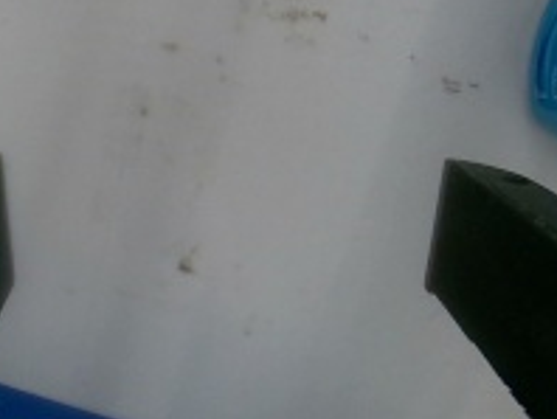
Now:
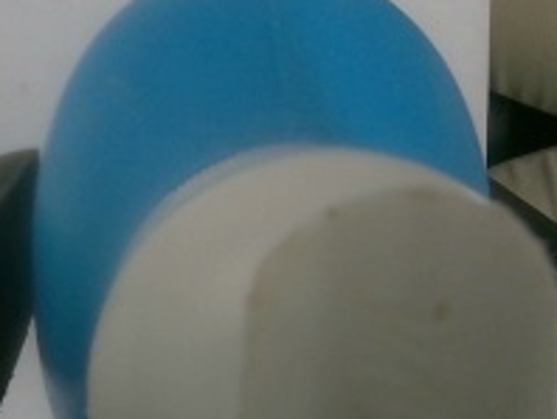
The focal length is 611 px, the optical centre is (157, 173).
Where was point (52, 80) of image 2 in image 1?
out of view
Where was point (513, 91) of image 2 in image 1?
out of view
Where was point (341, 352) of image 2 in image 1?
out of view
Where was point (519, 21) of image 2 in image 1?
out of view
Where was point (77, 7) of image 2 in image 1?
out of view
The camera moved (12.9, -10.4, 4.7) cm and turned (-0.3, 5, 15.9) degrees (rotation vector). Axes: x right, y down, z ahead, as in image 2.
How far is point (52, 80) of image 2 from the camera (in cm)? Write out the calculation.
Same point in image 1: out of view, so can't triangulate
Depth by eye ≈ 22.1 cm
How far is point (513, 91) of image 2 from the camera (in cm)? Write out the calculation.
Same point in image 1: out of view, so can't triangulate
Depth by eye ≈ 39.3 cm
